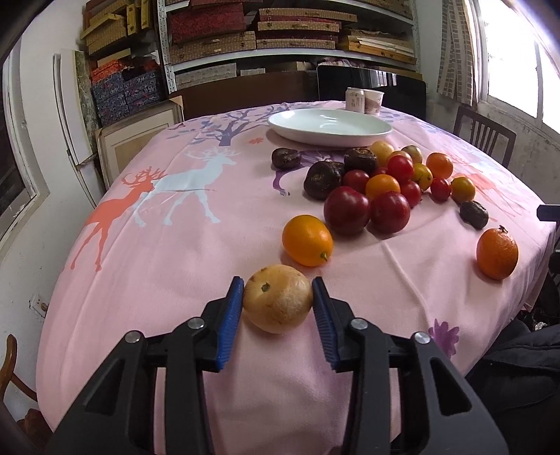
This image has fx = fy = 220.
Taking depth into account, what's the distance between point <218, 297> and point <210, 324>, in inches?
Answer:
2.3
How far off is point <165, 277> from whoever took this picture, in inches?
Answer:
5.9
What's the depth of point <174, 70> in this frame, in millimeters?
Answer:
951
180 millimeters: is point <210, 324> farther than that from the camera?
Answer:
No.
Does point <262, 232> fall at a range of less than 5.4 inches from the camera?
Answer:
No.
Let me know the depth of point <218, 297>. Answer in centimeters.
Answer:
13.7
